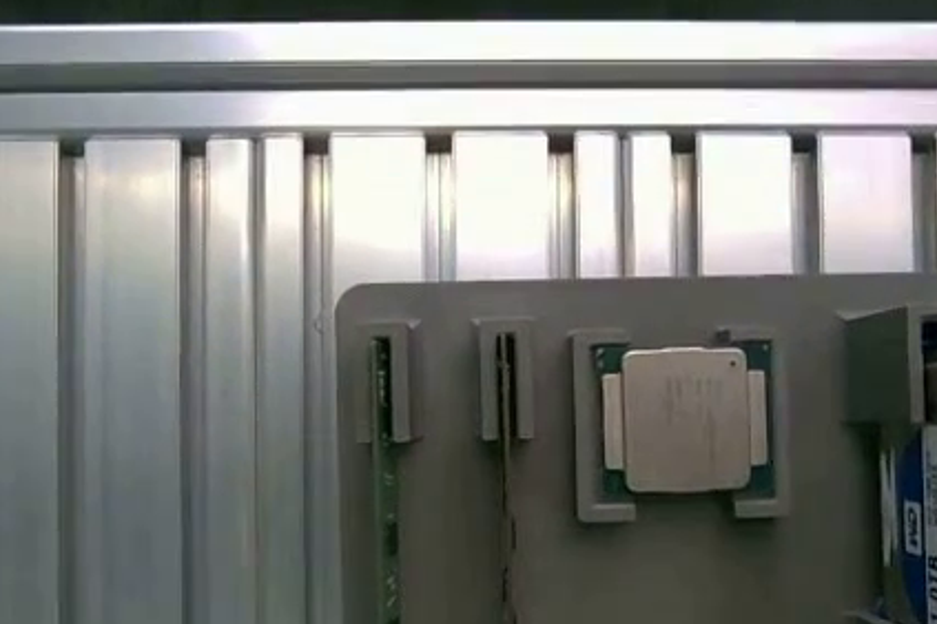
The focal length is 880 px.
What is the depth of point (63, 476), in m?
0.278
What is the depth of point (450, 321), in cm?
27.5
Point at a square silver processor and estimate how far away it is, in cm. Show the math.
Pixel: (685, 394)
Endpoints: (684, 348), (688, 491)
Span in pixels = √((688 − 684)² + (491 − 348)²) = 143 px
Actual span ≈ 4.3 cm
Depth = focal length × actual span / span in pixels = 880 × 4.3 / 143 = 26.5 cm
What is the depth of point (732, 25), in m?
0.286
